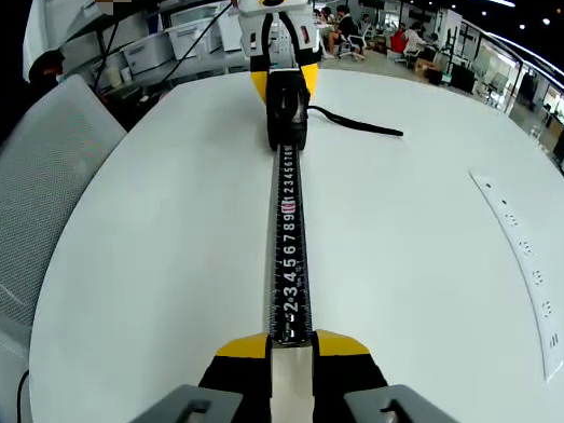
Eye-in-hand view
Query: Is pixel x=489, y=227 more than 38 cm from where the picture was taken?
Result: Nope.
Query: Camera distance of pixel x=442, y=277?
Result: 15.0 cm.
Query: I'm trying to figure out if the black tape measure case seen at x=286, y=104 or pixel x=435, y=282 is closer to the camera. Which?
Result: Pixel x=435, y=282.
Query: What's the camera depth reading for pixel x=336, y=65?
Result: 311.2 cm.
